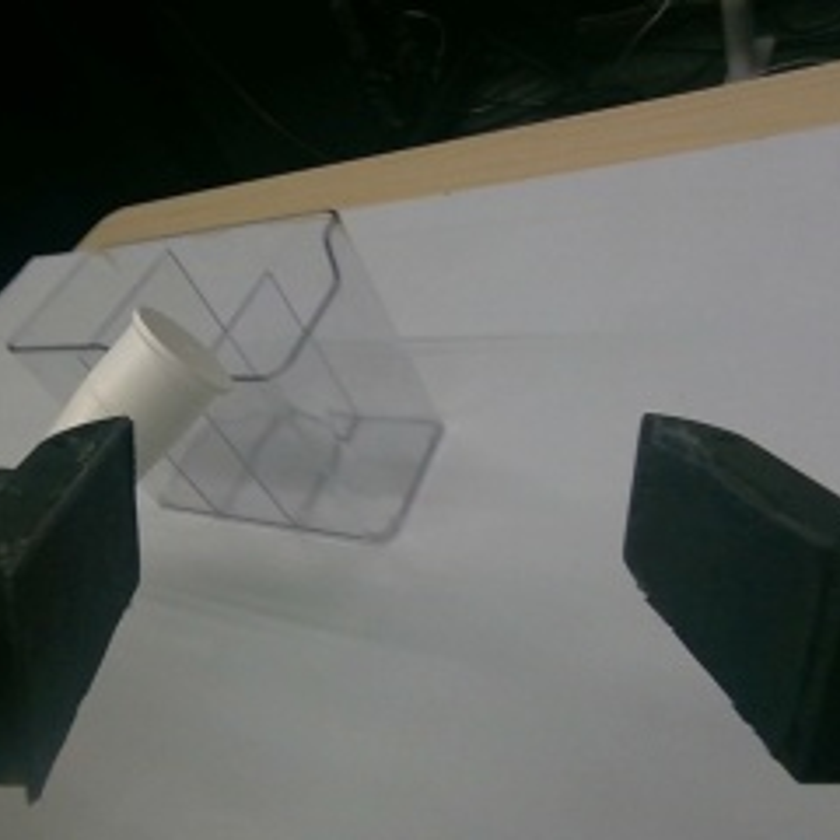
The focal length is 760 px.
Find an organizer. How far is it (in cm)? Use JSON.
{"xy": [302, 456], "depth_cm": 24.6}
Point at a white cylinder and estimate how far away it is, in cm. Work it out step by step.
Position in the image: (159, 376)
Edge pixels: (99, 365), (183, 428)
Apparent size = √((183 - 99)² + (428 - 365)²) = 105 px
Actual size ≈ 2.3 cm
Distance from the camera = focal length · actual size / apparent size = 760 · 2.3 / 105 = 16.6 cm
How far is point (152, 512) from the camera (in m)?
0.345
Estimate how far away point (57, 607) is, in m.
0.074
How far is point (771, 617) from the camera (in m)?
0.074
